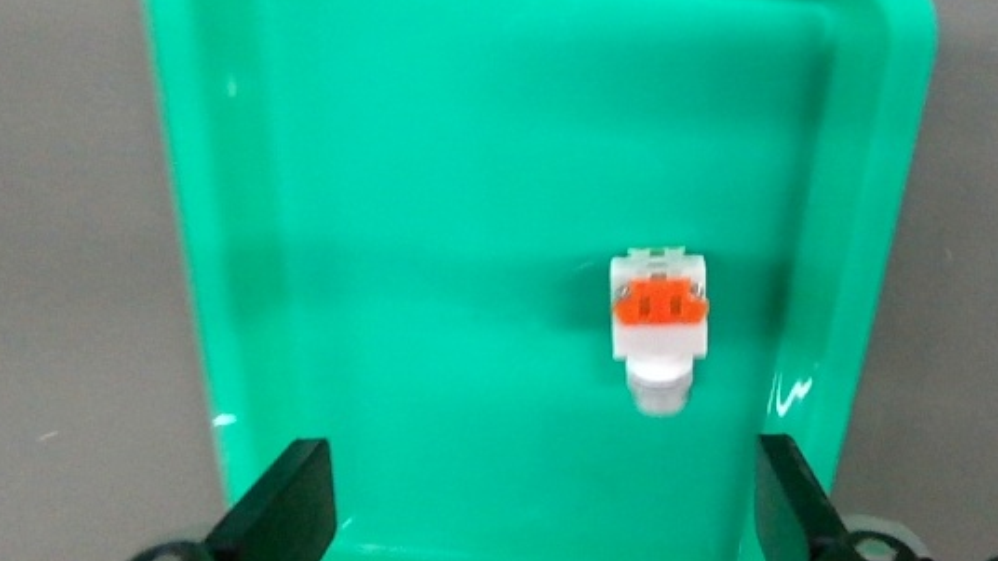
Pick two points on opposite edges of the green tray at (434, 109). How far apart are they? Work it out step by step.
Real span ~ 26.2 cm
Edges: (186, 253), (876, 299)
Apparent span = sqrt((876 - 186)**2 + (299 - 253)**2) = 692 px
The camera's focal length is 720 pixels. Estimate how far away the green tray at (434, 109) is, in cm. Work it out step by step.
Depth = focal length * real span / apparent span = 720 * 26.2 / 692 = 27.3 cm
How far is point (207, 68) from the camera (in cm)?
25.3
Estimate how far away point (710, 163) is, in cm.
28.1
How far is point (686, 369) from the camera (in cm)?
28.8
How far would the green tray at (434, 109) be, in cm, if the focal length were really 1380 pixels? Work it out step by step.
Depth = focal length * real span / apparent span = 1380 * 26.2 / 692 = 52.2 cm
